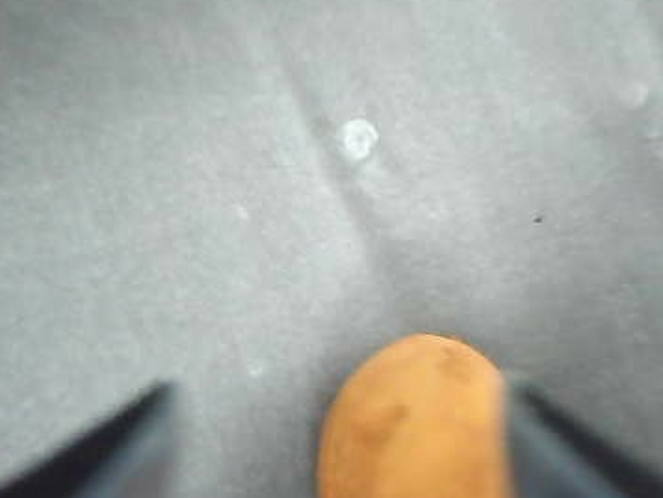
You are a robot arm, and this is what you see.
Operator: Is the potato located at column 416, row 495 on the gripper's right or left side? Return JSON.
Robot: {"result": "right"}
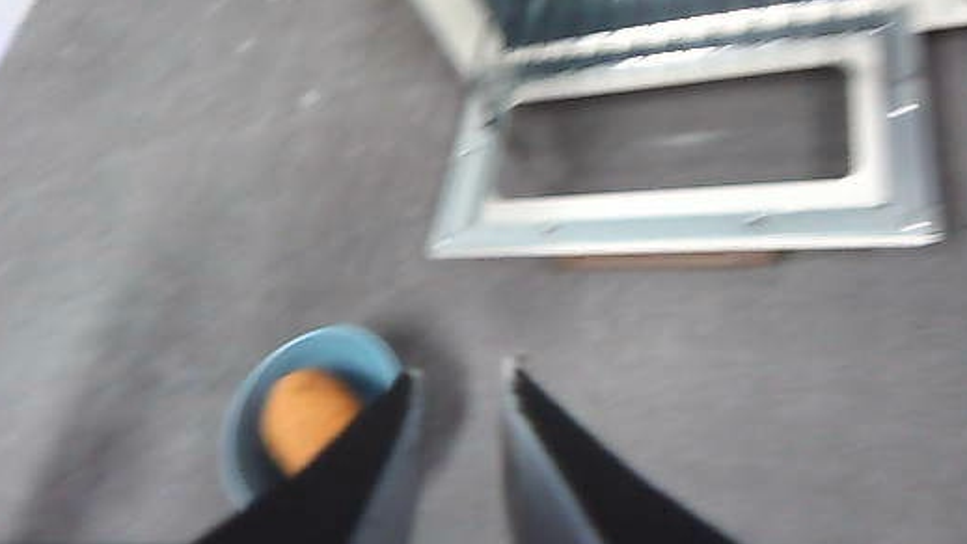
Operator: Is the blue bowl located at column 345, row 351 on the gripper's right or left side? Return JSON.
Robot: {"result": "left"}
